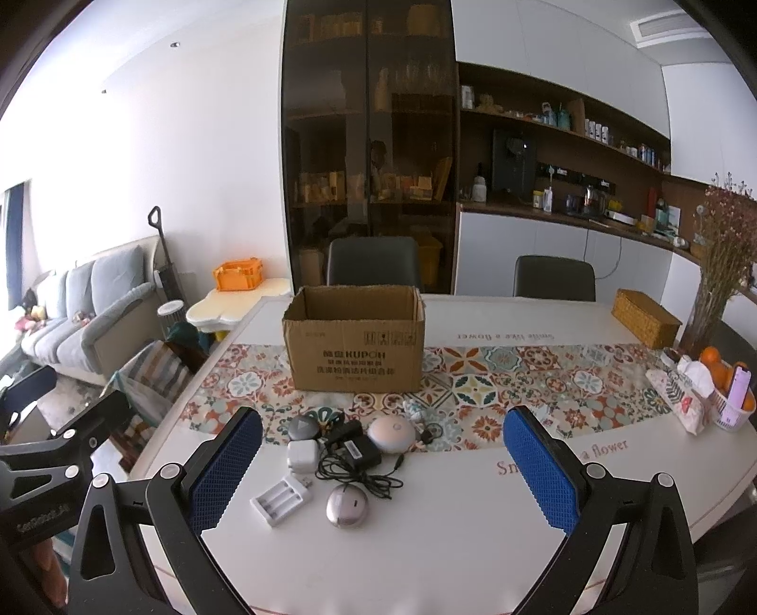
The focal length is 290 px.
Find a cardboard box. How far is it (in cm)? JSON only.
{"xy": [350, 338], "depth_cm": 45.9}
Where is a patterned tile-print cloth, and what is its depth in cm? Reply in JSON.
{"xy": [579, 389], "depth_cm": 50.0}
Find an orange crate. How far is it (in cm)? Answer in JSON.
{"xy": [235, 274], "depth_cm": 159.3}
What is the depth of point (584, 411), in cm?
44.5
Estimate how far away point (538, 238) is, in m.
1.210
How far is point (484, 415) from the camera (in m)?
0.467
